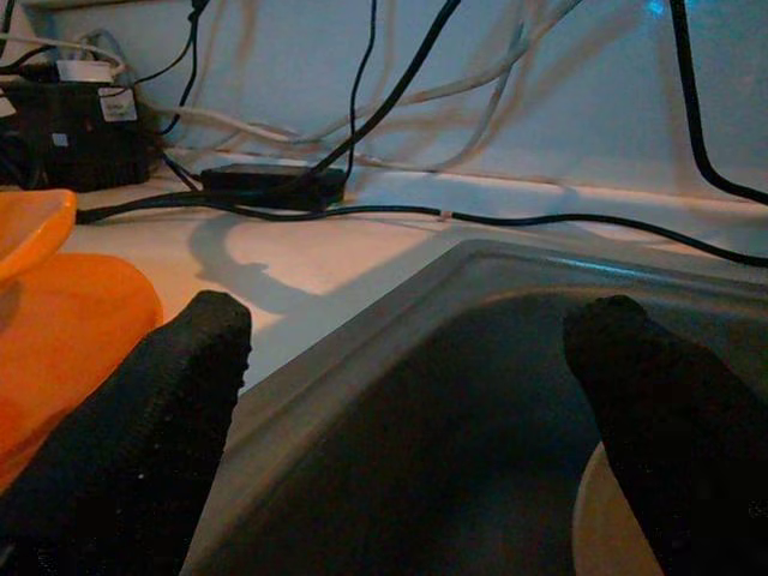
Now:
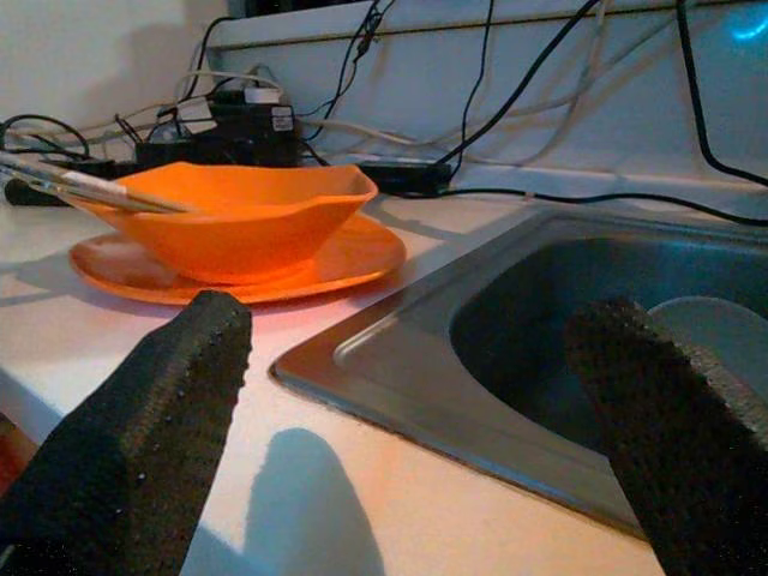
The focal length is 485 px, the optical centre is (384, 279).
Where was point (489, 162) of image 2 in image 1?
[394, 167]
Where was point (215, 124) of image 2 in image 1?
[14, 109]
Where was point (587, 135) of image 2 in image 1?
[523, 130]
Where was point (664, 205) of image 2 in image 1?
[630, 233]
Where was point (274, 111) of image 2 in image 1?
[103, 92]
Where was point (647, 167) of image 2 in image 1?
[606, 177]
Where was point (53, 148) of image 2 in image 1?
out of view
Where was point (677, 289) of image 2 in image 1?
hidden
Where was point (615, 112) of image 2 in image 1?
[560, 97]
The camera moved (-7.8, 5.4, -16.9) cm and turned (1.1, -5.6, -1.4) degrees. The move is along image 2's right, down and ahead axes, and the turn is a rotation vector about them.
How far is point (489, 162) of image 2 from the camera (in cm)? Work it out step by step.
Match in image 1: (394, 167)
Lens distortion: small
With the camera's turn undone = (394, 167) rotated by (-1.1, 5.6, 1.4) degrees = (444, 177)
Shift in x = 444 - 489 = -45 px
Pixels from centre = 444 - 384 = 60 px
Depth = (focal length * move right - pixels from centre * move ahead) / shift = (485 * (-7.8) - 60 * (-16.9)) / (-45) = (-3783 - (-1014)) / (-45) = -2769 / (-45) = 61.5 cm
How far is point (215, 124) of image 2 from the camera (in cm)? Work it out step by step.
Match in image 1: (14, 109)
Lens distortion: small
With the camera's turn undone = (14, 109) rotated by (-1.1, 5.6, 1.4) degrees = (90, 122)
Shift in x = 90 - 215 = -125 px
Pixels from centre = 90 - 384 = -294 px
Depth = (focal length * move right - pixels from centre * move ahead) / shift = (485 * (-7.8) - (-294) * (-16.9)) / (-125) = (-3783 - 4968.6) / (-125) = -8751.6 / (-125) = 70.0 cm
